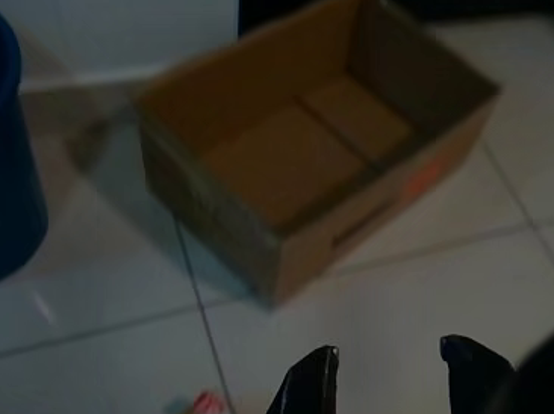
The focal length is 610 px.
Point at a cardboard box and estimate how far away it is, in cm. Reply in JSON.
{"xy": [317, 120], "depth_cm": 105.4}
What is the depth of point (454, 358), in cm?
11.3
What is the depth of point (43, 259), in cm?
86.4
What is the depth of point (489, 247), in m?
0.996
